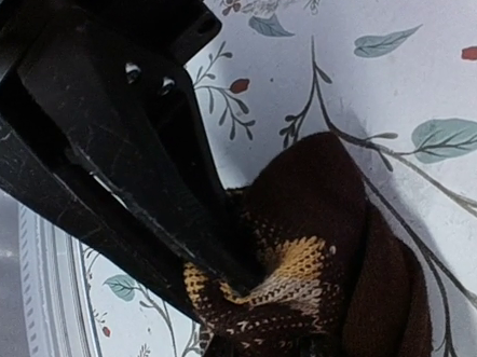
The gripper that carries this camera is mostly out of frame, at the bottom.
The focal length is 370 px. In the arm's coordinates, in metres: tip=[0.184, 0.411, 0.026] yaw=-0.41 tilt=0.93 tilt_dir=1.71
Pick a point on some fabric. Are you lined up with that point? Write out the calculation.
Fabric: pixel (321, 241)
Spot straight below the gripper: (268, 346)
Error right in the picture ~ 0.019 m
Error up in the picture ~ 0.029 m
Picture right, in the arm's axes = (cos(yaw), sin(yaw)) = (cos(-0.41), sin(-0.41)) = (0.917, -0.399)
Picture up, in the arm's axes = (-sin(yaw), cos(yaw)) = (0.399, 0.917)
Move = error right * picture right + error up * picture up = 0.019 * (0.917, -0.399) + 0.029 * (0.399, 0.917) = (0.029, 0.019) m
Goal = tip + move = (0.184, 0.411) + (0.029, 0.019) = (0.213, 0.430) m
Length of the move = sqrt(0.029**2 + 0.019**2) = 0.035 m
Lined up (within 0.02 m)? 0.035 >= 0.02, so no
